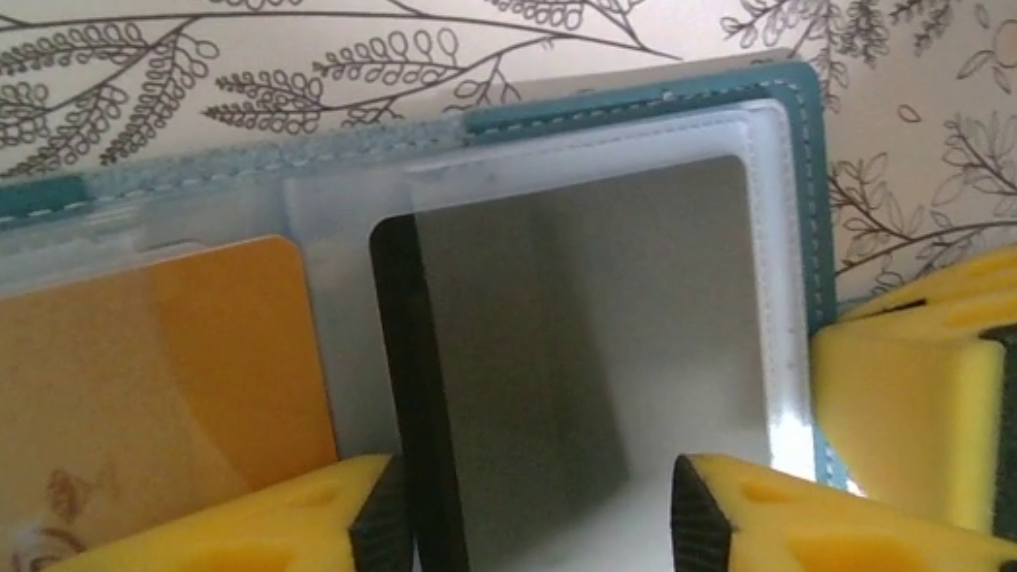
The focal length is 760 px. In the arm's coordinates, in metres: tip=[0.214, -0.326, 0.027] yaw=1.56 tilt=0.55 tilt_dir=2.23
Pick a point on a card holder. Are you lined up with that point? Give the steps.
Card holder: at (620, 251)
Where the gripper would land: (535, 481)
Error right in the image ≈ 0.013 m
Error up in the image ≈ 0.028 m
Image right, in the arm's axes = (cos(yaw), sin(yaw)) = (cos(1.56), sin(1.56)) = (0.011, 1.000)
Image up, in the arm's axes = (-sin(yaw), cos(yaw)) = (-1.000, 0.011)
Move = error right × image right + error up × image up = 0.013 × (0.011, 1.000) + 0.028 × (-1.000, 0.011) = (-0.028, 0.013) m
Target = tip + move = (0.214, -0.326) + (-0.028, 0.013) = (0.186, -0.313) m
Distance to move = √((-0.028)² + 0.013²) = 0.031 m
Lined up (within 0.02 m)? 0.031 ≥ 0.02, so no
